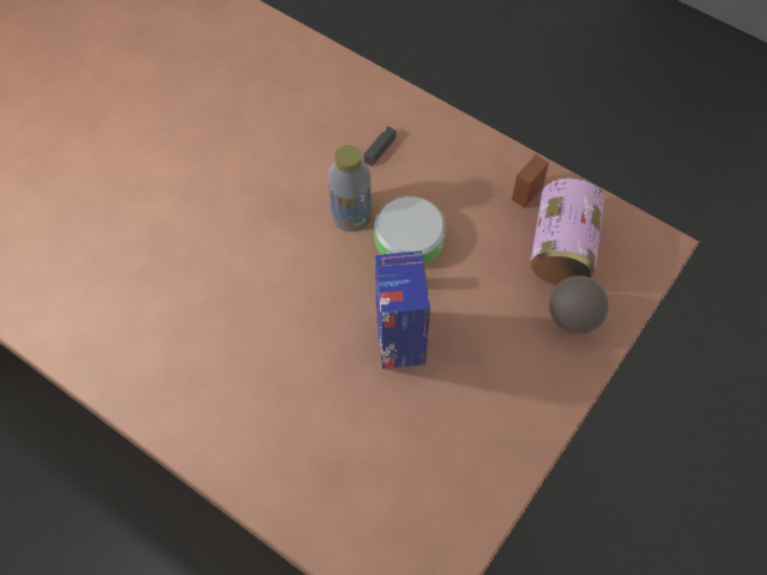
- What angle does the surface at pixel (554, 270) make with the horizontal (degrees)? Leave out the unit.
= 90
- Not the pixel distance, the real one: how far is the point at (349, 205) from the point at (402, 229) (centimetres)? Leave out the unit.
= 6.9
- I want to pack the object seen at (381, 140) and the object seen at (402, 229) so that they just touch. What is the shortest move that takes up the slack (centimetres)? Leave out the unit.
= 7.5
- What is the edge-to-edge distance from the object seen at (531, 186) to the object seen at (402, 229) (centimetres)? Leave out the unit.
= 9.8
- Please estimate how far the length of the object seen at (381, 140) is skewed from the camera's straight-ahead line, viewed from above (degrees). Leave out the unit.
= 35
